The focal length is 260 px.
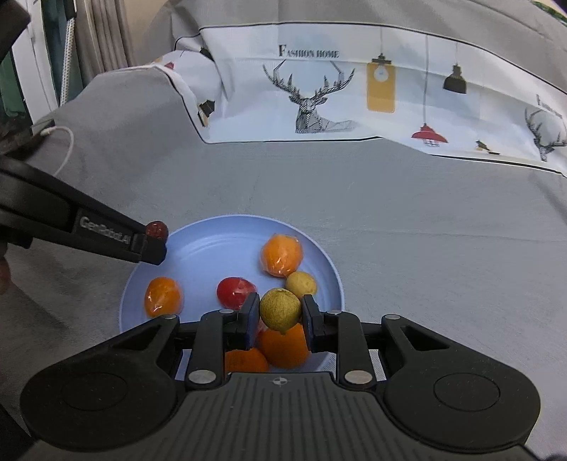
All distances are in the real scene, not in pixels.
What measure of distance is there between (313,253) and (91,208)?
0.189 metres

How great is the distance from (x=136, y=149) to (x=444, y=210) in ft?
1.390

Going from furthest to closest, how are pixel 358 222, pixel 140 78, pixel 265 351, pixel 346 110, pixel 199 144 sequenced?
pixel 346 110 → pixel 199 144 → pixel 140 78 → pixel 358 222 → pixel 265 351

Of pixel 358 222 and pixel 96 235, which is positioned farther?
pixel 358 222

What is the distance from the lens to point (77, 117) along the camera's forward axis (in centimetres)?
23.5

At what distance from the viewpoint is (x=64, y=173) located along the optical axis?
0.200m

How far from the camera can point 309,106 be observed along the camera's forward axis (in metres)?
0.484

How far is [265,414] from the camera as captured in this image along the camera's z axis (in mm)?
45

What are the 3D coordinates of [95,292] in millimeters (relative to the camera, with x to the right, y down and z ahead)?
(-181, 53, 208)

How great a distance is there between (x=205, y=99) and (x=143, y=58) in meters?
0.326

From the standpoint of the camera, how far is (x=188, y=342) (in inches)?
3.33

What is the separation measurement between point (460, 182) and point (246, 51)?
474 millimetres

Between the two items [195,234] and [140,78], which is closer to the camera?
[195,234]

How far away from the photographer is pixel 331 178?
358 mm

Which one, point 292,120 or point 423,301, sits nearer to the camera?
point 423,301

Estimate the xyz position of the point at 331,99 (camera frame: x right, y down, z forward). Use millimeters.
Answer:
(102, -283, 485)

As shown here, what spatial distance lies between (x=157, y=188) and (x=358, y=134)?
1.128 feet

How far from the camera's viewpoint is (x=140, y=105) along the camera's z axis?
0.315m

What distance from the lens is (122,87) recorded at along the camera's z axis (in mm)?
299

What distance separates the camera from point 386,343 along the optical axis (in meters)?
0.081

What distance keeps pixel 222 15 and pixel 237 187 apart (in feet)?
1.377

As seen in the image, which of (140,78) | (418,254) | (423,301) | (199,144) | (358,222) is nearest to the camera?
(423,301)

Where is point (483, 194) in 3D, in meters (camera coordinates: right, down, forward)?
(0.316, -0.067, 0.323)
